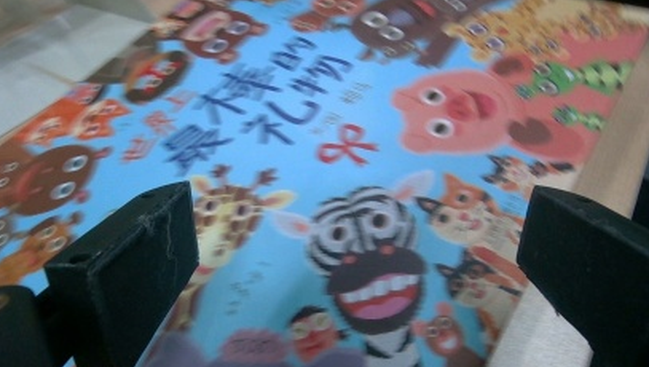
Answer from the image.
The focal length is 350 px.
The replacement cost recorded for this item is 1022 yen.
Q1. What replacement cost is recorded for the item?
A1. 1022 yen

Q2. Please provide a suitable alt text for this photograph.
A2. A colourful illustrated cover with Chinese lettering and cartoon animals, including a zebra, a giraffe and a pig, is seen between two black gripper fingers.

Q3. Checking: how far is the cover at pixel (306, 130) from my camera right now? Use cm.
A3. The depth is 18.3 cm.

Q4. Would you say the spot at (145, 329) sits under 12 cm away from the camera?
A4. Yep.

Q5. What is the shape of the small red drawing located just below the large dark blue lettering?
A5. A ribbon bow

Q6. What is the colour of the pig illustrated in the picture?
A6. The illustrated pig is pink.

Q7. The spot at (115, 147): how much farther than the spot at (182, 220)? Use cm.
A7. The spot at (115, 147) is farther by 10.7 cm.

